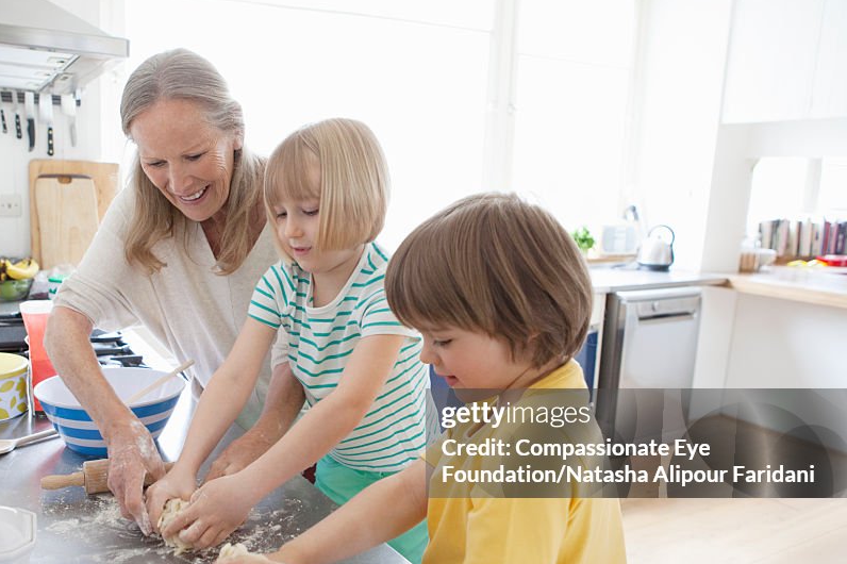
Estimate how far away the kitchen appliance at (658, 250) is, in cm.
361.1
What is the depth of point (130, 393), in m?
1.162
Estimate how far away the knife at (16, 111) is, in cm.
264.5
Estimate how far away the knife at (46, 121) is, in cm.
243.8
